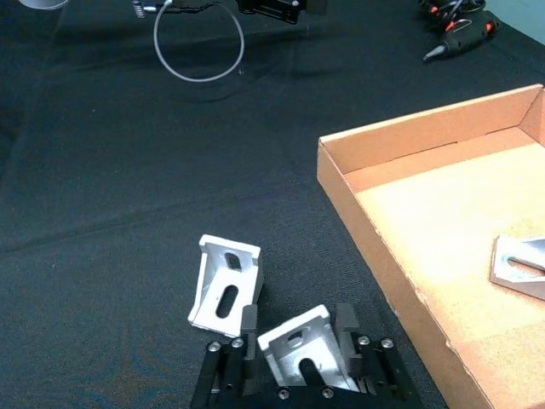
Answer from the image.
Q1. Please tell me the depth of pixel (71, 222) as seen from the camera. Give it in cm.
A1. 25.6 centimeters

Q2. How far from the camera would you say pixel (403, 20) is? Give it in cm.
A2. 45.2 centimeters

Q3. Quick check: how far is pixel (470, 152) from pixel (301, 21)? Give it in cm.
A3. 30.4 centimeters

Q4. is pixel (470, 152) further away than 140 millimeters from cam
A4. Yep

